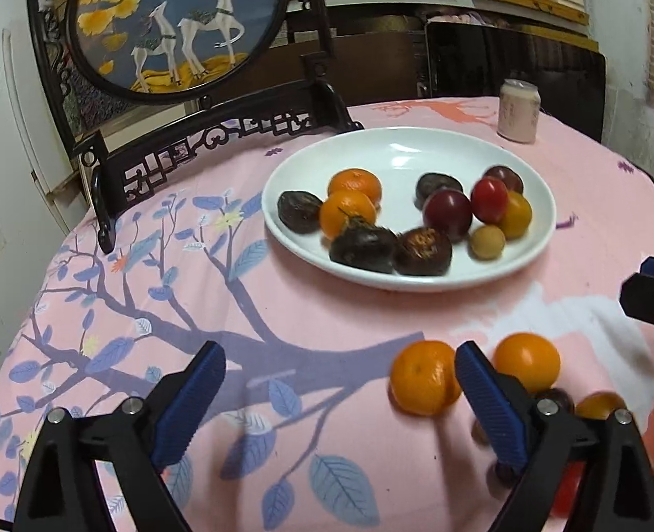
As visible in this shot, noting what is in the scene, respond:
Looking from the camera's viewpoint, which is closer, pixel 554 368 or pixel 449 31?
pixel 554 368

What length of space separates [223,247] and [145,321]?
0.095m

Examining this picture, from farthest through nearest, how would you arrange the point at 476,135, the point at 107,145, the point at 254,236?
the point at 107,145 → the point at 476,135 → the point at 254,236

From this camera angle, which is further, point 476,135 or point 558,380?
point 476,135

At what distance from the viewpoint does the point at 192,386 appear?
0.279 feet

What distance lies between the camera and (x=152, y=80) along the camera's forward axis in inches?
11.17

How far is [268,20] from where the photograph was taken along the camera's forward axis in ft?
1.028

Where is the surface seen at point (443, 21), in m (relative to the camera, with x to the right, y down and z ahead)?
(0.439, -0.938, 0.826)

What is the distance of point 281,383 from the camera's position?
0.162 metres

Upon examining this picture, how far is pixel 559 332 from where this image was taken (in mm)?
151

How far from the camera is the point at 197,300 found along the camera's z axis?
8.62 inches

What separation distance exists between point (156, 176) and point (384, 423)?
407 mm

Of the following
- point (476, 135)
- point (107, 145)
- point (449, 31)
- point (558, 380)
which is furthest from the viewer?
point (107, 145)

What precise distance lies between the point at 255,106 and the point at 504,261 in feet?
1.206

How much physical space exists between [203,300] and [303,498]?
15.7 centimetres

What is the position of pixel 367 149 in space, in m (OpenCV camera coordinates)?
(0.045, -0.134, 0.330)

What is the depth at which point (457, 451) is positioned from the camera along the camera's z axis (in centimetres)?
11.9

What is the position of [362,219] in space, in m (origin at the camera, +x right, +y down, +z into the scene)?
(0.022, -0.029, 0.191)

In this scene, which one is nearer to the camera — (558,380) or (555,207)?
(558,380)

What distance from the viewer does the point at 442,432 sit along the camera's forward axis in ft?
0.420

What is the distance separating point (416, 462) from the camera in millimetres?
120

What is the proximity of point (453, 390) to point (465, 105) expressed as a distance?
0.567 m

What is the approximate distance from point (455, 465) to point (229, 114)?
17.29 inches
